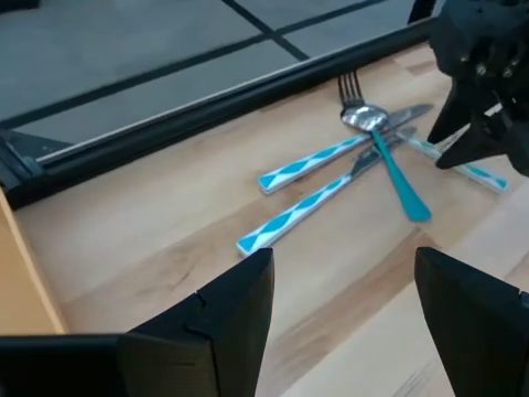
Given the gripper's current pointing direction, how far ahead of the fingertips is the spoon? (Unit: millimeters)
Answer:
289 millimetres
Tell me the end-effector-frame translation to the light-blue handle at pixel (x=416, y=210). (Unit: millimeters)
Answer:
79 millimetres right, 58 millimetres down, 195 millimetres forward
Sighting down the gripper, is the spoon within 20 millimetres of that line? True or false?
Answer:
false
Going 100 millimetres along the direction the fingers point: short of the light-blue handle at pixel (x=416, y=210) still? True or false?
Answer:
true
